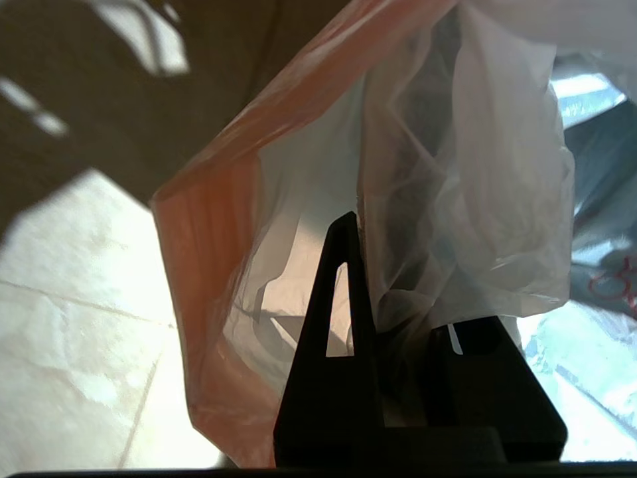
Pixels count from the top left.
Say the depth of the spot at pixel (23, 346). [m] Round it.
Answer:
0.40 meters.
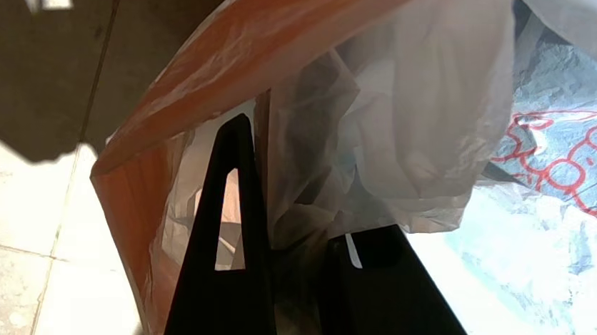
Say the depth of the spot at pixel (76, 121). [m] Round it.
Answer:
0.34 meters.
